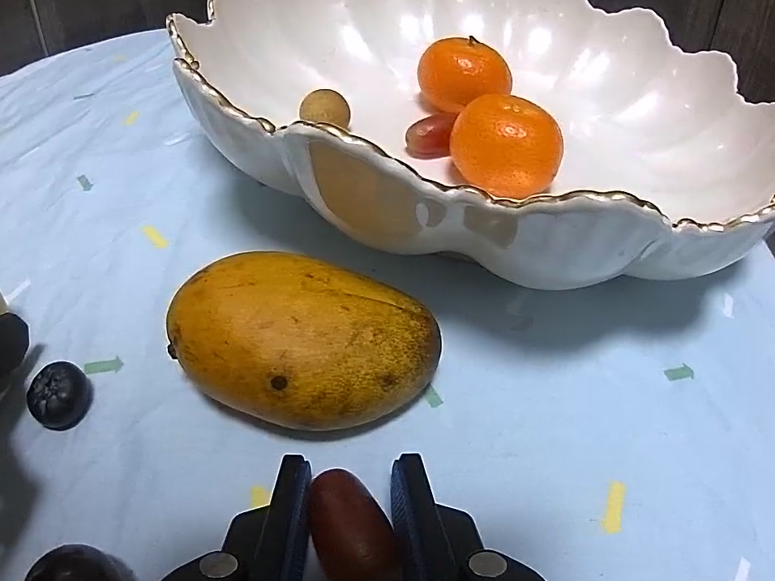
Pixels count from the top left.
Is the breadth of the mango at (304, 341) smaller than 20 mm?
no
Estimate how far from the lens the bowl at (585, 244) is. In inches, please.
4.1
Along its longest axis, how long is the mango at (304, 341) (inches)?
2.9
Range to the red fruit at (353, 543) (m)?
0.105
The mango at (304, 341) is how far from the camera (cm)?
11.9
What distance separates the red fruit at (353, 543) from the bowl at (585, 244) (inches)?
3.4
